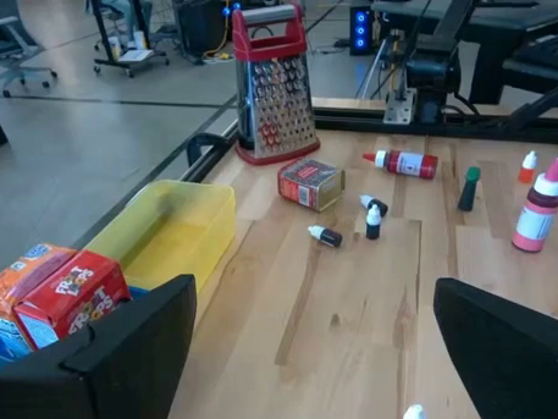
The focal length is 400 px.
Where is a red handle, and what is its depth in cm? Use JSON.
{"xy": [268, 51], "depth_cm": 55.6}
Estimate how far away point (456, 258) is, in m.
0.426
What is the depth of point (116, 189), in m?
2.004
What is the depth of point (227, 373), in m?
0.351
